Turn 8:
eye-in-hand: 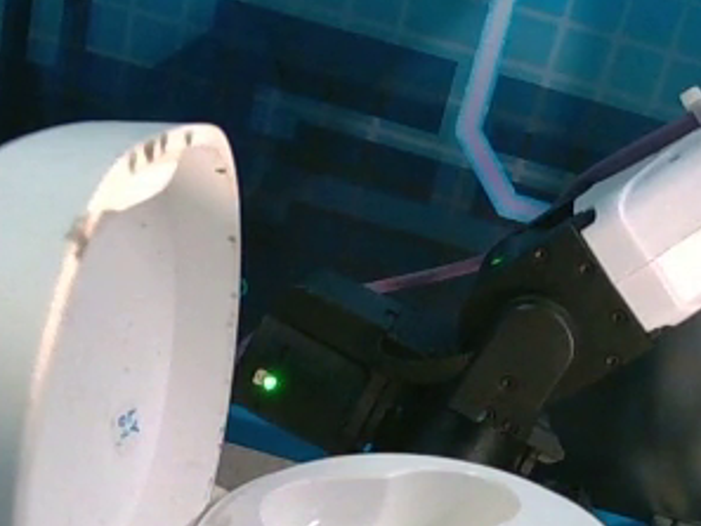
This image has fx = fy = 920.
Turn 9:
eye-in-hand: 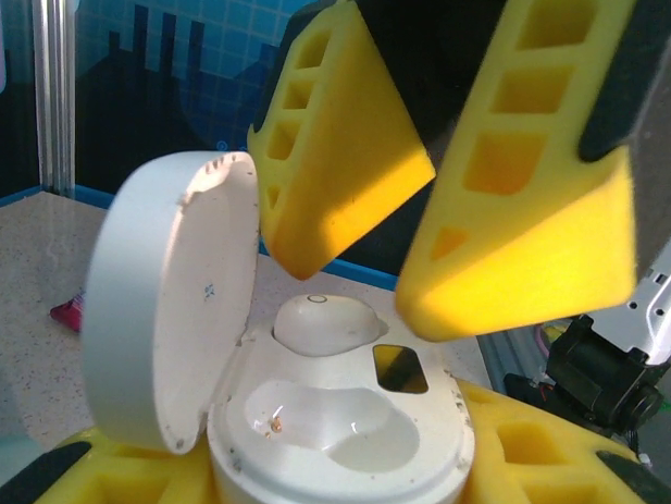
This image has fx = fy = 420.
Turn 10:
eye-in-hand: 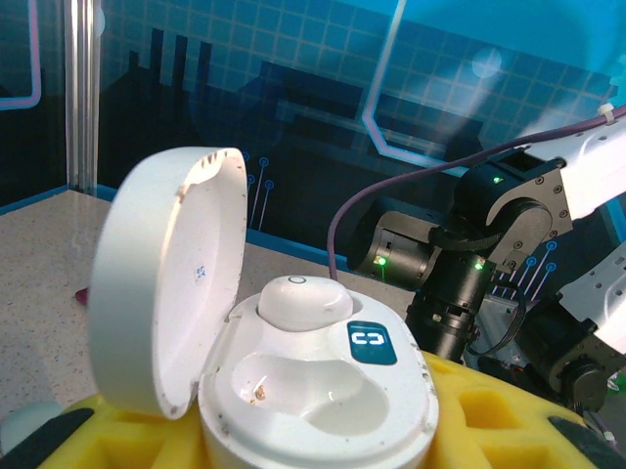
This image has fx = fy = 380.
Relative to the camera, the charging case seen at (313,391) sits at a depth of 66 mm.
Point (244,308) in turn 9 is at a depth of 85 mm.
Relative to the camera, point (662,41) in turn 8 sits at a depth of 620 mm.
